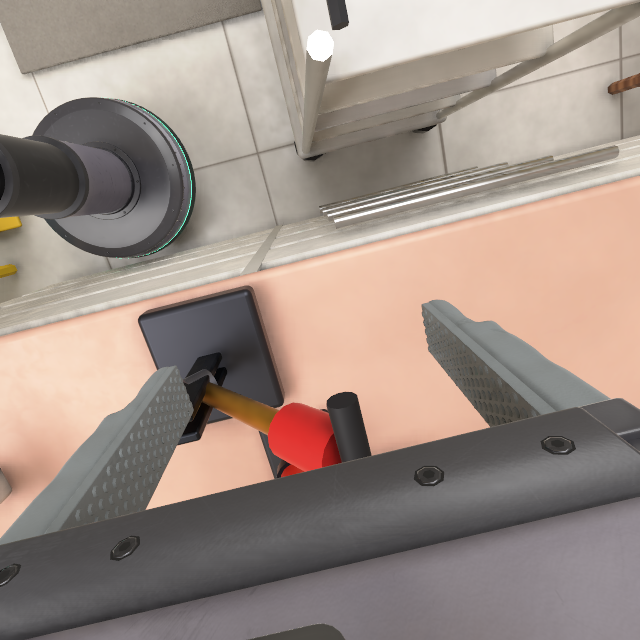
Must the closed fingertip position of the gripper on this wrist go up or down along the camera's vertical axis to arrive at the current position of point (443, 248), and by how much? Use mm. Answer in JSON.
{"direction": "up", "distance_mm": 105}

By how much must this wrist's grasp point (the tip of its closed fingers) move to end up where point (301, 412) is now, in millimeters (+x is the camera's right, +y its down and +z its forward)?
(-6, 49, 111)

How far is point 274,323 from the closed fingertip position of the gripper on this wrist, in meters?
0.34

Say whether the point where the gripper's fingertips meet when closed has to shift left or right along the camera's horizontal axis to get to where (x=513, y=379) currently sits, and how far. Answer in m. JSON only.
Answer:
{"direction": "right", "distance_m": 0.057}

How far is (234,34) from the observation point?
1.24m

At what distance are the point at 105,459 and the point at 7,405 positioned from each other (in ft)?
1.79

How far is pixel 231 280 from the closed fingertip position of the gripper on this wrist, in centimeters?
34.3

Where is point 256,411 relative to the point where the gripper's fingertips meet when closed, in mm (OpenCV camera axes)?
(-46, 58, 155)

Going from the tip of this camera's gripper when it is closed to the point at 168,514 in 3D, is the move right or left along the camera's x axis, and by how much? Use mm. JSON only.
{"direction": "left", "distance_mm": 19}

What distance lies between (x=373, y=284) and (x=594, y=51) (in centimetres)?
138.5

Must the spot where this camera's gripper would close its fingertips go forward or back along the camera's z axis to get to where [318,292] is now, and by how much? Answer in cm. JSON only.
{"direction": "forward", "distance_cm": 32.5}

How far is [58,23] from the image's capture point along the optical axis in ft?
3.92

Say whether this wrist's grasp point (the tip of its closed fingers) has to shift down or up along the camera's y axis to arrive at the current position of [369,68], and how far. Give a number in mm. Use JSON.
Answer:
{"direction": "up", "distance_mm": 309}

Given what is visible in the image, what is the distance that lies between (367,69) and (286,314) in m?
0.30

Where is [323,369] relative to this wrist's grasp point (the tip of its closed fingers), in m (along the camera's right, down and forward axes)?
(0.012, 0.048, 0.356)

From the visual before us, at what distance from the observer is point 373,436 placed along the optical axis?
1.885 ft

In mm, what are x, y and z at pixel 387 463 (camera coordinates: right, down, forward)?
(12, 25, 70)

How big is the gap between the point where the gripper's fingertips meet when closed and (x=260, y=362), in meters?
0.33

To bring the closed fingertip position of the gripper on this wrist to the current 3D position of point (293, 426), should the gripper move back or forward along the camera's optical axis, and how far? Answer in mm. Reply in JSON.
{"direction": "forward", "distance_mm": 102}

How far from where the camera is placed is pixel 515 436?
0.226 ft
